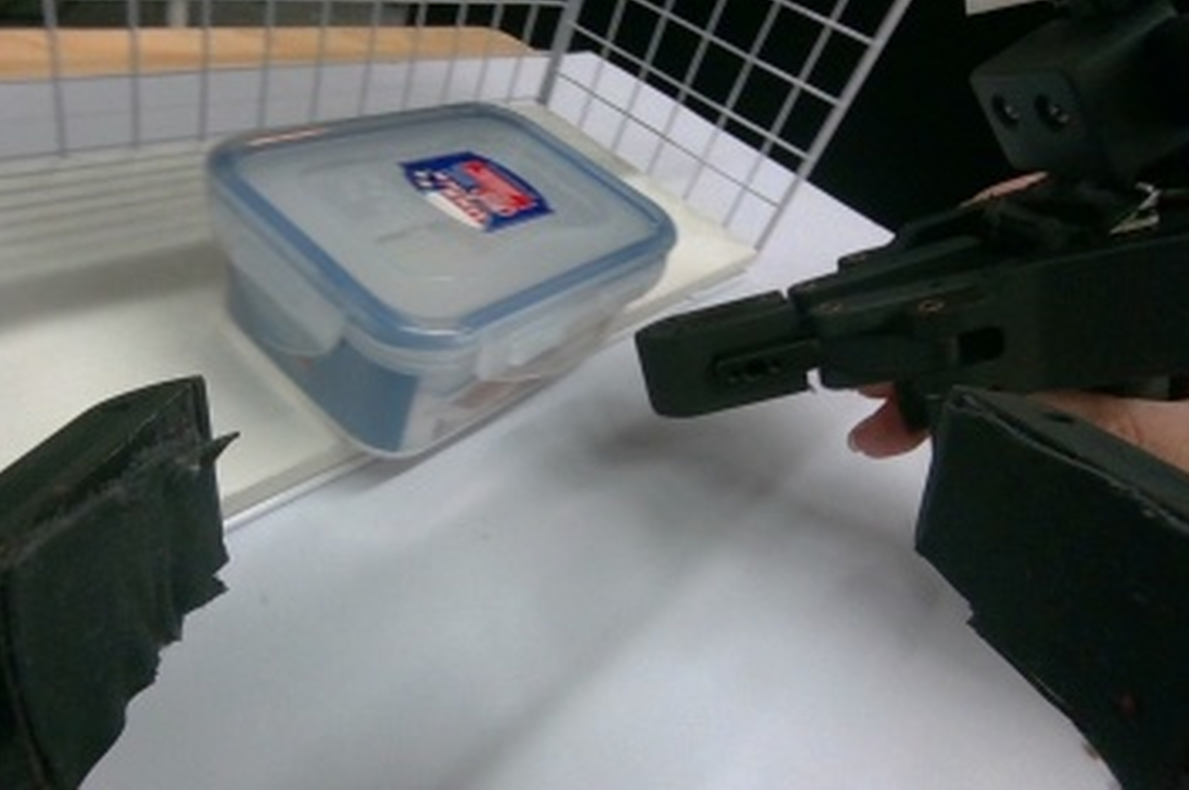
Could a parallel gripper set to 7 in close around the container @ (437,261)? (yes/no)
Yes
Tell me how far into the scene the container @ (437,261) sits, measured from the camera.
That's 7.2 in.
